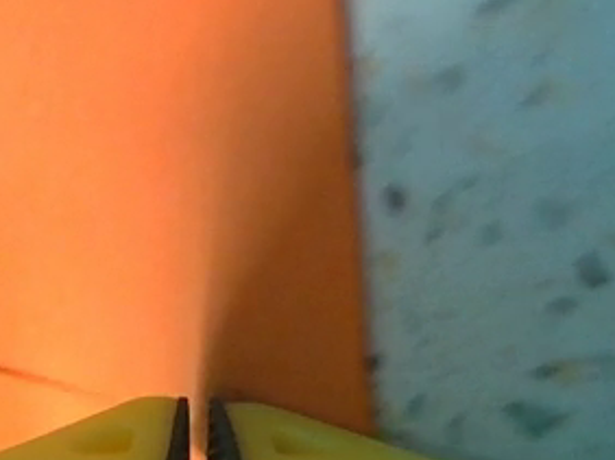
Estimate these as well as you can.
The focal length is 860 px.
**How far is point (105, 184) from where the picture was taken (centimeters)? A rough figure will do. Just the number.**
10

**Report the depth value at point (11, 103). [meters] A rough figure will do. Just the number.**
0.10

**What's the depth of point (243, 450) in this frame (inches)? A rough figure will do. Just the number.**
3

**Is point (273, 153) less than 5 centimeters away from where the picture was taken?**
No

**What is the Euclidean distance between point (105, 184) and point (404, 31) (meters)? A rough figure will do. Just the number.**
0.04

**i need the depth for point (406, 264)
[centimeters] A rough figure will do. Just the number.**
8

